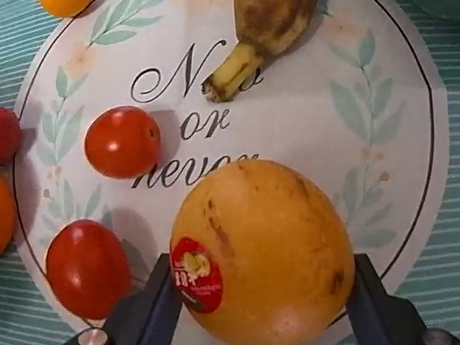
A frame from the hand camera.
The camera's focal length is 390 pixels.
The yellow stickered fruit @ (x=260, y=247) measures 1.8 inches across.
